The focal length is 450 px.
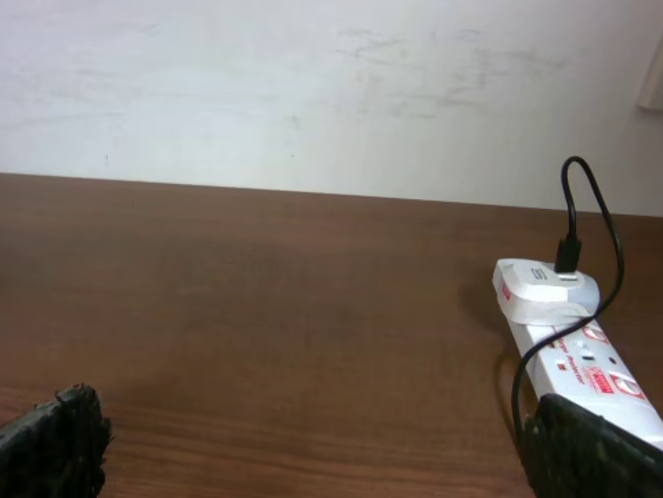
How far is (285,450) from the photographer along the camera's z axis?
0.904 feet

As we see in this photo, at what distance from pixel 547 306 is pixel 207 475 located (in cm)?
26.3

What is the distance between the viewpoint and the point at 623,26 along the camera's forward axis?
1.656 feet

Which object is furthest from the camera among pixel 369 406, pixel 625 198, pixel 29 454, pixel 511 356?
pixel 625 198

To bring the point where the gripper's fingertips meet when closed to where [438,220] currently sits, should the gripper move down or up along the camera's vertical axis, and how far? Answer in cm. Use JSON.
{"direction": "up", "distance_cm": 7.0}

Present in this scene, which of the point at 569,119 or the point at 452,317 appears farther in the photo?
the point at 569,119

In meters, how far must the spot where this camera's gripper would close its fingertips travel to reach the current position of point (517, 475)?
0.231

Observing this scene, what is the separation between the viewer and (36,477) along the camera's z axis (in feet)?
0.242

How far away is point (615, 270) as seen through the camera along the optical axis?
1.574 ft

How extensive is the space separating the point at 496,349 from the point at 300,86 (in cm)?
38.3

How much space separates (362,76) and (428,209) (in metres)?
0.188

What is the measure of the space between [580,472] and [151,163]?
2.087 ft

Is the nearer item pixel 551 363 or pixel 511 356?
pixel 551 363

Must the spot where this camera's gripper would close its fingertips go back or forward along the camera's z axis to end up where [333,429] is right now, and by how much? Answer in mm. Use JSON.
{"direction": "forward", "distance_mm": 196}

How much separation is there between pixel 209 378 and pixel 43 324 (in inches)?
6.28

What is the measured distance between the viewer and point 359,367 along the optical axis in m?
0.340

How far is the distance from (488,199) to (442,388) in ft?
1.185

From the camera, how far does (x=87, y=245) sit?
47.9 centimetres

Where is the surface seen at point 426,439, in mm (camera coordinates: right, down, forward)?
(60, 122, 288)

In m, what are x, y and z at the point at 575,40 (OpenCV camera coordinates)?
(0.278, -0.237, 0.513)

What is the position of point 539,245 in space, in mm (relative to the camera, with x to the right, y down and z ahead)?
(240, -4, 522)

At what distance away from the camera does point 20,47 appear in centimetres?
55.3

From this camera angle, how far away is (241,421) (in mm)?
292

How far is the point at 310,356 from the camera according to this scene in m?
0.348

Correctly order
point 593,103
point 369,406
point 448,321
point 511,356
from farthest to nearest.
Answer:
point 593,103, point 448,321, point 511,356, point 369,406

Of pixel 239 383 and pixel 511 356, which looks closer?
pixel 239 383

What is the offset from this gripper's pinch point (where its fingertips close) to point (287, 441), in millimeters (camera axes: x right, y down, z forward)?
(-25, 86, 186)
